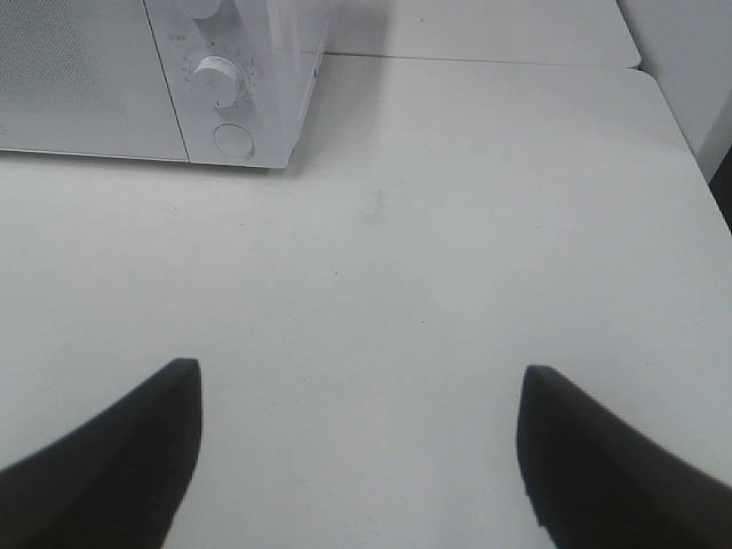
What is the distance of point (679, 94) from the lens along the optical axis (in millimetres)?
603

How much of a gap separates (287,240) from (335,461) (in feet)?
0.64

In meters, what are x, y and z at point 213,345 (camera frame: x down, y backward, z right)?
(0.067, -0.417, -0.111)

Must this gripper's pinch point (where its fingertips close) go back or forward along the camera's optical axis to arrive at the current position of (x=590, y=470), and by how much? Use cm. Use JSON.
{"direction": "back", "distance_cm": 2.5}

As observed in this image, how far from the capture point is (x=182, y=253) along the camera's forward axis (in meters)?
0.47

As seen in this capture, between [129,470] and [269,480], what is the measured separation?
0.30 metres

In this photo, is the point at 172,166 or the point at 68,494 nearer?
the point at 68,494

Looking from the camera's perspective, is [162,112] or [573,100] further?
[573,100]

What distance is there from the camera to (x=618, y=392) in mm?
391

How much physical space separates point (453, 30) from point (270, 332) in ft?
1.56

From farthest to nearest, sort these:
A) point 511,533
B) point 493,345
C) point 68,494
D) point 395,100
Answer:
point 395,100 > point 493,345 > point 511,533 > point 68,494

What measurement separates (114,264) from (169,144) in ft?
0.39

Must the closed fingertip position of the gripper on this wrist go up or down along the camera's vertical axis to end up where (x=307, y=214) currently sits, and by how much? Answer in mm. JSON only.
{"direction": "up", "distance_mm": 66}

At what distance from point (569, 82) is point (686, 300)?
303 mm

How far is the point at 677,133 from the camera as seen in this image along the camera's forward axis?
58.6cm

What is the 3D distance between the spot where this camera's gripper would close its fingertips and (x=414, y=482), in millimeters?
257

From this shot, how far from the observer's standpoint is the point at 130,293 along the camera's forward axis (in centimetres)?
44.8

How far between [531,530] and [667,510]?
0.29m

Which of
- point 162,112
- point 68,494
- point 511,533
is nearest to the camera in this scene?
point 68,494

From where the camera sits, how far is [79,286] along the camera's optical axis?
1.484 ft

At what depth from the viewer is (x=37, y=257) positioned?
1.552 feet

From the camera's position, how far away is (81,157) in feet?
1.82

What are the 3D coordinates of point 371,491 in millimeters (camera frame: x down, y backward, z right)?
(144, -349, 3)

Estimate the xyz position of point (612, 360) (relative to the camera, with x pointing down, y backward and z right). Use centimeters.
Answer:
(7.5, -40.7, 17.4)

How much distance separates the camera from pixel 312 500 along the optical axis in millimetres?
346

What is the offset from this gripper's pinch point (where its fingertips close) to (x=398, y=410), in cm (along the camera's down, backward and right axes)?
(7.3, -26.2, 2.1)

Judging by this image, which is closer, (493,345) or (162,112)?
(493,345)
